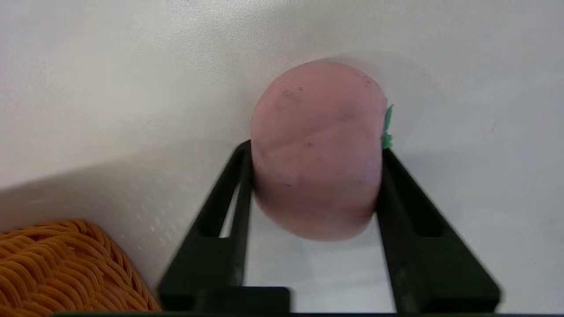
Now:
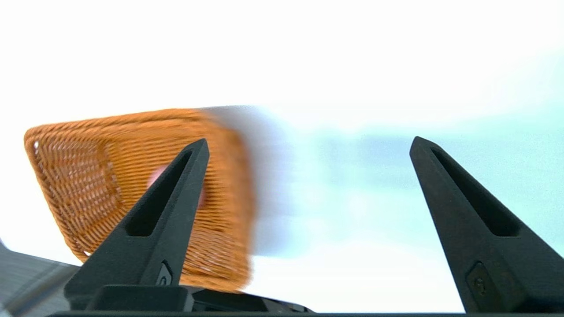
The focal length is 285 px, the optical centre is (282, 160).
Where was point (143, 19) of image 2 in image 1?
out of view
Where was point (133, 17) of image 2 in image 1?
out of view
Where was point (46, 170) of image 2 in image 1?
out of view
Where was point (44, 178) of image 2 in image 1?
out of view
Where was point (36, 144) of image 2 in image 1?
out of view
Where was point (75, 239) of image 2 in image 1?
out of view
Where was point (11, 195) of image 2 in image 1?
out of view
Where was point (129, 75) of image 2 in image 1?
out of view
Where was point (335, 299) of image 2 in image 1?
out of view
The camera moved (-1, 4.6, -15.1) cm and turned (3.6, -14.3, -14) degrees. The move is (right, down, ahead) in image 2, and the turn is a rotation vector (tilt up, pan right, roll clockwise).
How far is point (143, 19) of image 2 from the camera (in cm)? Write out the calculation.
Match in image 1: out of view, so can't triangulate
Depth ≈ 36.8 cm
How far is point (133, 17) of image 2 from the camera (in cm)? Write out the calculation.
Match in image 1: out of view, so can't triangulate
Depth ≈ 37.2 cm
